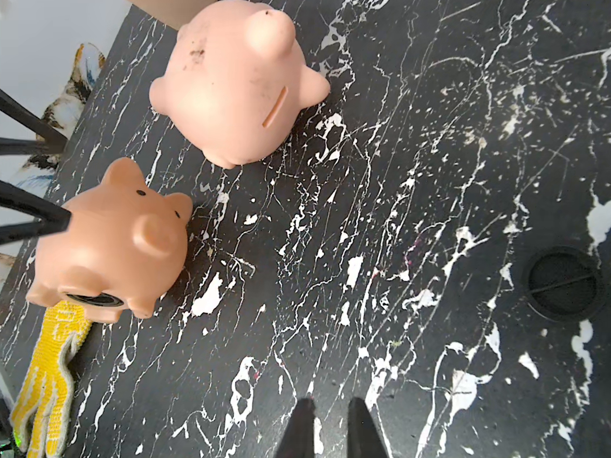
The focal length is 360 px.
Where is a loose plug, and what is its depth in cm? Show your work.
Pixel: (564, 287)
Opposite edges: (565, 247), (565, 320)
Apparent span = 320 - 247 = 73 px
Actual span ≈ 3.4 cm
Depth = focal length * actual span / apparent span = 360 * 3.4 / 73 = 16.8 cm
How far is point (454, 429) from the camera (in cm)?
19.0
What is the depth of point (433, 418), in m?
0.20
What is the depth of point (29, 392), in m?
0.42
